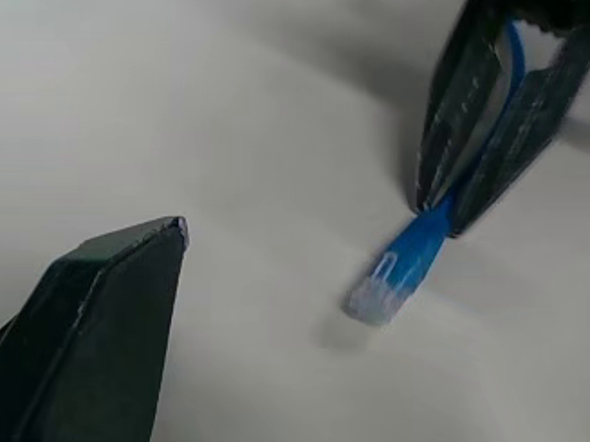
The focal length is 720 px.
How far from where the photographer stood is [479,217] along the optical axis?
19.5 cm

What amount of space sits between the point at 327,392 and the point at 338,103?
0.10m

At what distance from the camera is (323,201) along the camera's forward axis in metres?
0.20

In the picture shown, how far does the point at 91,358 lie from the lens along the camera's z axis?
0.07 meters

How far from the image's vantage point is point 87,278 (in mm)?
77

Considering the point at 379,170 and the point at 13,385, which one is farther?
the point at 379,170

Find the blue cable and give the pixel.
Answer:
(410, 257)

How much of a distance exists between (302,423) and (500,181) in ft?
0.27

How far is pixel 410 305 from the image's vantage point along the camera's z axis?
18.1 cm

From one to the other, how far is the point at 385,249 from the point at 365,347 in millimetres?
29

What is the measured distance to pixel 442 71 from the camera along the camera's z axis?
0.632ft

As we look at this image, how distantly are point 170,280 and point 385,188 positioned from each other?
0.382ft

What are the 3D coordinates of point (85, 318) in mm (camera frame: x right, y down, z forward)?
(-20, 10, 72)

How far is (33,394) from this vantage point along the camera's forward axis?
0.212 ft

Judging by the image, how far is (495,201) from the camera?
192 millimetres

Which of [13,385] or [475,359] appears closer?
[13,385]

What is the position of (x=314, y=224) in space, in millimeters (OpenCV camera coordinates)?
(6, 1, 196)

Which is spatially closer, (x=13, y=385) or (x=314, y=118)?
(x=13, y=385)
